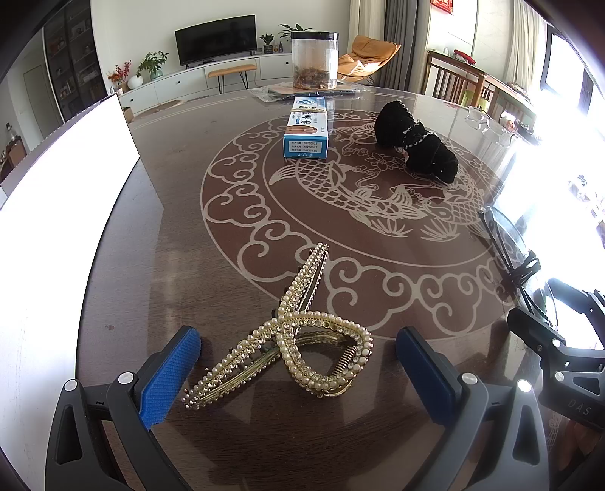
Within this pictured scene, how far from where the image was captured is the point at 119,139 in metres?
0.180

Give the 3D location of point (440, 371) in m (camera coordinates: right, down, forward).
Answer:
(0.052, 0.040, 0.066)

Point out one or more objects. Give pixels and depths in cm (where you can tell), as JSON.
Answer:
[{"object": "round table", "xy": [182, 234], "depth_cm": 15.5}, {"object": "white board", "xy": [57, 212]}, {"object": "pearl hair clip", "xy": [287, 340], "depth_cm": 9.4}]

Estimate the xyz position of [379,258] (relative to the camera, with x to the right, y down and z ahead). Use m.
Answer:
(0.053, -0.002, 0.142)

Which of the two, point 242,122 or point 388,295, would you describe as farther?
point 242,122

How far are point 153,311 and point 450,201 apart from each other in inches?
9.93

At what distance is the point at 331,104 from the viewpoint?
31.1cm

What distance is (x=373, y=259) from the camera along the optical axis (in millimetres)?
141

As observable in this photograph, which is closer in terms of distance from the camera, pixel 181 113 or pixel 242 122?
pixel 242 122

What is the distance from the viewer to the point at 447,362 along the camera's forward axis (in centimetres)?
7.0

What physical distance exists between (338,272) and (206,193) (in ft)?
0.414

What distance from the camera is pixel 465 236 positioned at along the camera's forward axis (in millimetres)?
154

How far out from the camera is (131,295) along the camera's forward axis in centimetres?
12.7

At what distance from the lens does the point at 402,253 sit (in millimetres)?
144

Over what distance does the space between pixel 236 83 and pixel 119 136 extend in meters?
2.556

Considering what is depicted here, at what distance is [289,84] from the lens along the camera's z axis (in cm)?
35.6

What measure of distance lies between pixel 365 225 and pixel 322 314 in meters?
0.082

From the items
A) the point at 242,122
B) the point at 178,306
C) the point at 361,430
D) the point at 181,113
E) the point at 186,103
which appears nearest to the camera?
the point at 361,430
